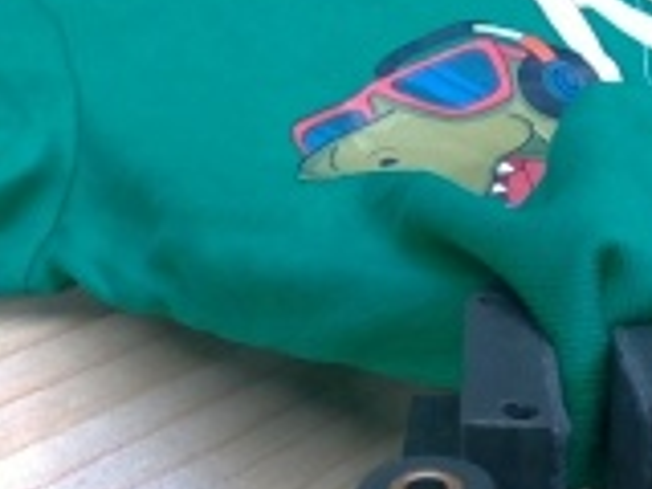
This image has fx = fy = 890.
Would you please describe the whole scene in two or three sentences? A green piece of fabric, which looks like a shirt, lies across a light brown, wood-like surface and fills most of the view. It has a cartoon creature with sunglasses and headphones printed on it, along with part of a white design near the top. At the lower right, the dark jaws of a gripper have a fold of the fabric between them.
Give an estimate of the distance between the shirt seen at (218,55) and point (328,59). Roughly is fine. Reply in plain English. Straight line: 30 mm.
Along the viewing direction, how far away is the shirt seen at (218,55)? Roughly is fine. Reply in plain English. Maybe 250 mm.
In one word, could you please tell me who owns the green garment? Unknown
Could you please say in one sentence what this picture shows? The picture shows a dark gripper holding a fold of green fabric printed with a cartoon animal, above a striped, wood-like surface.
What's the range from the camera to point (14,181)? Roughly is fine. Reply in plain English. Looks like 207 mm.
